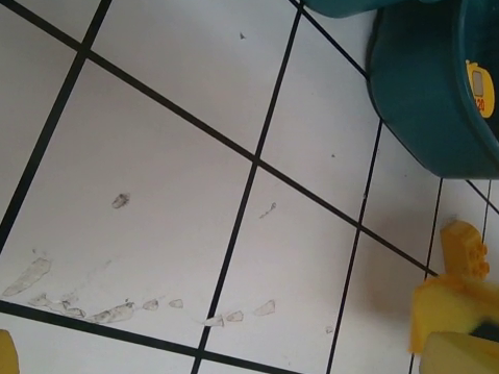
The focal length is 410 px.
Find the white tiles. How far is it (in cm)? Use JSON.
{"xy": [173, 210], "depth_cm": 18.5}
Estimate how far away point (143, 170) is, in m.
0.177
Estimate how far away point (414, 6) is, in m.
0.251
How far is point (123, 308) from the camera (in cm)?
16.9
